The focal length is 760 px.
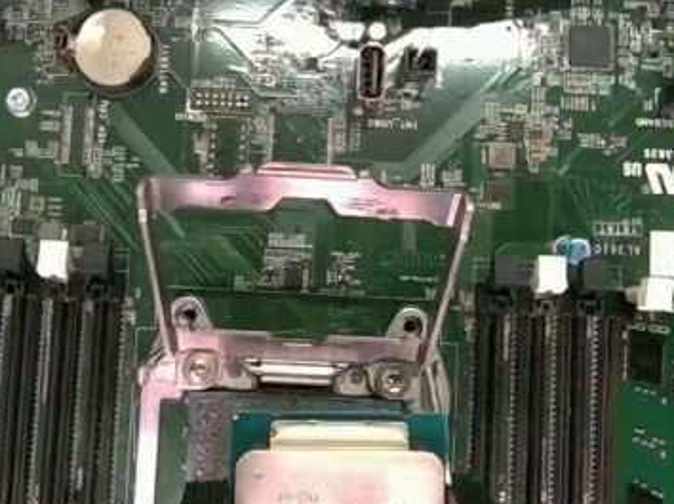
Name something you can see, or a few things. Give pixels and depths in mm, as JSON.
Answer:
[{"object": "cpu cover", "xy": [301, 191], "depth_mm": 188}]

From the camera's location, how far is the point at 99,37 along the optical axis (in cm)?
18.3

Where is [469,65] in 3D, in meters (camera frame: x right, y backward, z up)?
(0.034, -0.194, 0.048)

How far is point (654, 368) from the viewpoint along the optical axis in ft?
0.57

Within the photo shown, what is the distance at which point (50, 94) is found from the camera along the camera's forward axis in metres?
0.19

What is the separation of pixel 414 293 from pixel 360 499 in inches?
2.37

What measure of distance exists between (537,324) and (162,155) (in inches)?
4.01

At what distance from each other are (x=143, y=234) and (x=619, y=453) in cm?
12.4

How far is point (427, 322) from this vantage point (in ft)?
0.62

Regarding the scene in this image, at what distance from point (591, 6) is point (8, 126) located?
154mm

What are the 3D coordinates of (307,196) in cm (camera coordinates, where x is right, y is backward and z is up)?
(-0.7, -18.8, 1.4)

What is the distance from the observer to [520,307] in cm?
18.6

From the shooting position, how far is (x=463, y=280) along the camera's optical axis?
0.628 feet

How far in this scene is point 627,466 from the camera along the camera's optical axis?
0.18 metres

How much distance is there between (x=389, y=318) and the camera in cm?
19.0
